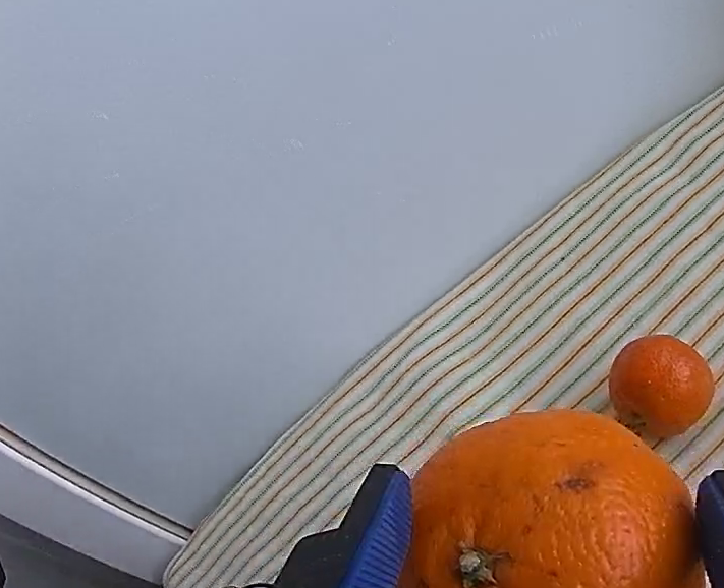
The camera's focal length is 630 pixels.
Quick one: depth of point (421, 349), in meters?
Its depth is about 0.288 m.
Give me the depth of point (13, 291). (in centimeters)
Looks like 22.7 cm.
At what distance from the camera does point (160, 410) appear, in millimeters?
Approximately 285 mm.
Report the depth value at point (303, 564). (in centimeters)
About 9.2 cm from the camera.
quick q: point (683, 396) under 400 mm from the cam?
Yes
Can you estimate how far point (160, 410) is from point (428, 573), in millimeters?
That's roughly 204 mm.
